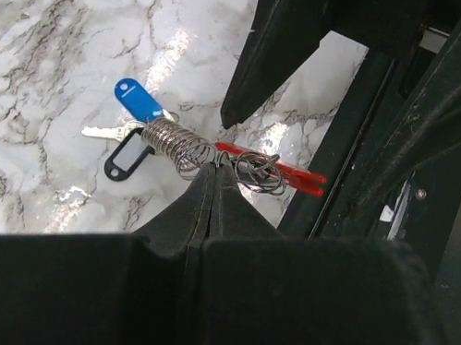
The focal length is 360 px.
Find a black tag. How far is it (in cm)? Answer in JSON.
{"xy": [126, 155], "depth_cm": 29.4}
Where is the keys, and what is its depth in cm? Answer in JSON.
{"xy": [134, 100], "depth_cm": 30.0}
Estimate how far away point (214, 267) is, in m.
0.032
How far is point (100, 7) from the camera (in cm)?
31.2
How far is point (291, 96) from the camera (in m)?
0.342
